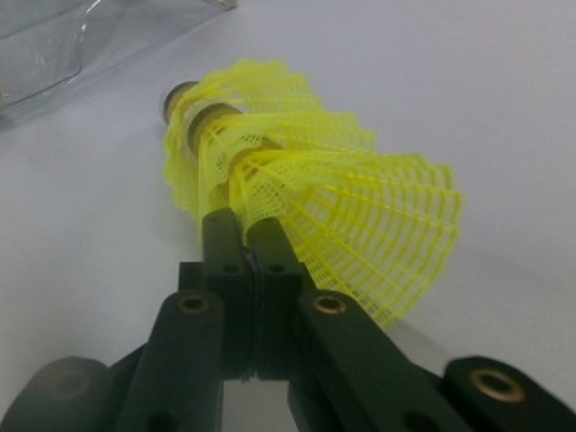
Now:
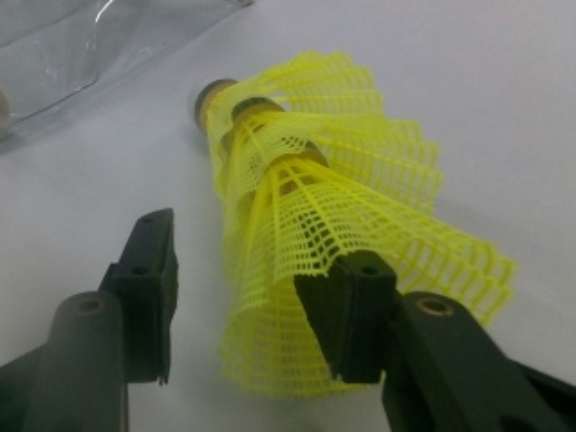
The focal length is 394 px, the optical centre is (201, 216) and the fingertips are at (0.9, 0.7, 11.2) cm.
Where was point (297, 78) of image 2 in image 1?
[247, 82]
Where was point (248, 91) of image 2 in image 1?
[208, 93]
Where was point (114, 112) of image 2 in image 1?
[93, 102]
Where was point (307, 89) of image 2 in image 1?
[259, 92]
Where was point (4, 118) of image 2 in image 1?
out of view
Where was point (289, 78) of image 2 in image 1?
[241, 82]
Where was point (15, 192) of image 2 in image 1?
[1, 167]
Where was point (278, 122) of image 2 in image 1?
[238, 123]
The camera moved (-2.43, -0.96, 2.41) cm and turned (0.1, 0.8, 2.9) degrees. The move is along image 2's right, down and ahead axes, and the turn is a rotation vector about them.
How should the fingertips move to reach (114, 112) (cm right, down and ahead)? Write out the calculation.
Match in image 1: (93, 102)
Lens distortion: small
With the camera's turn undone = (93, 102) rotated by (-0.1, -0.8, -2.9) degrees = (81, 108)
Disparity in x = 81 - 114 = -33 px
Pixels from centre = 81 - 201 = -120 px
Depth = (focal length × move right - pixels from centre × move ahead) / disparity = (394 × (-2.43) - (-120) × 2.41) / (-33) = (-957.42 - (-289.2)) / (-33) = -668.22 / (-33) = 20.2 cm
Right of the camera = (x - centre x) × depth / focal length = (114 - 201) × 20.2 / 394 = -4.5 cm
Down from the camera = (y - centre y) × depth / focal length = (112 - 216) × 20.2 / 394 = -5.3 cm
Offset = (right, down, depth) - fingertips = (-4.5, -5.3, 20.2) - (0.9, 0.7, 11.2) = (-5.4, -6.0, 9.0) cm
Between the fingers? no
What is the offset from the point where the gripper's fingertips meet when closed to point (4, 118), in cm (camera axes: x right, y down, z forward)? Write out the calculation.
Match in image 1: out of view, so can't triangulate
Depth ≈ 19.7 cm
Right of the camera ≈ -10.0 cm
Down from the camera ≈ -4.9 cm
Offset = (right, down, depth) - fingertips = (-10.0, -4.9, 19.7) - (0.9, 0.7, 11.2) = (-10.9, -5.6, 8.5) cm
Between the fingers? no
